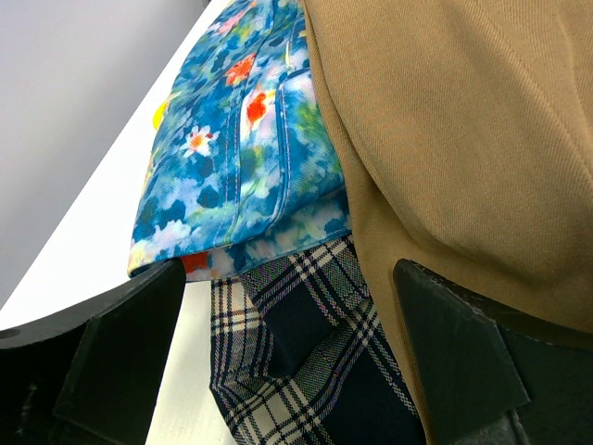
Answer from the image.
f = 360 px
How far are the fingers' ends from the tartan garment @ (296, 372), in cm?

about 5cm

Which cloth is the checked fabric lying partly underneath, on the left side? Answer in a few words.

The blue floral cloth

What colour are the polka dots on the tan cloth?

The tan cloth has no polka dots; it is plain.

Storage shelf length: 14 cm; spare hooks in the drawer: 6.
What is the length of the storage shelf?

The storage shelf is 14 cm long.

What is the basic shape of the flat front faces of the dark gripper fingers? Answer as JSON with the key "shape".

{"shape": "four-sided"}

